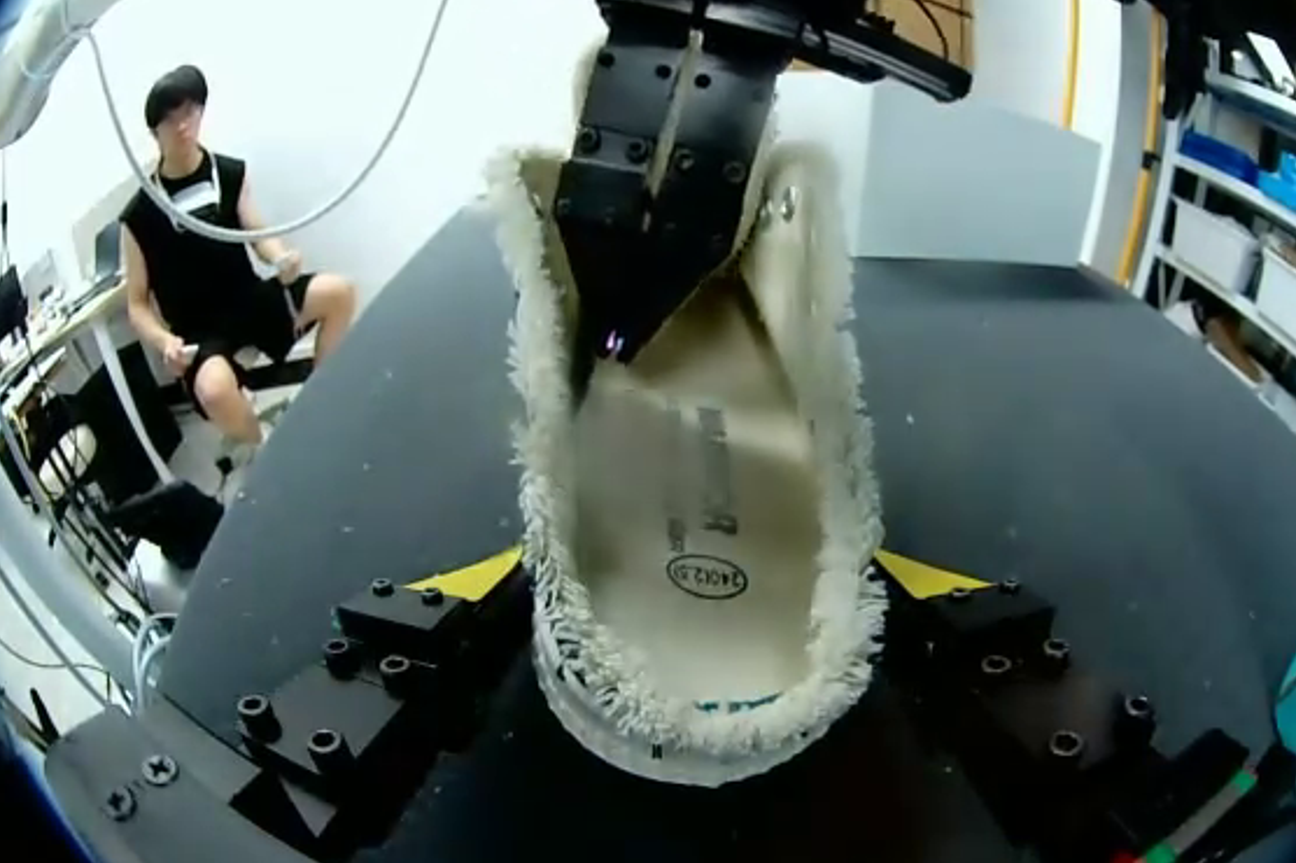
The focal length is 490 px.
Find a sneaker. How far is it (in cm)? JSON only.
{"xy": [702, 507], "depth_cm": 11.3}
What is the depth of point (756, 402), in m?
0.143
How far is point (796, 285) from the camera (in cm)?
11.8
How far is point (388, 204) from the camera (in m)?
1.325
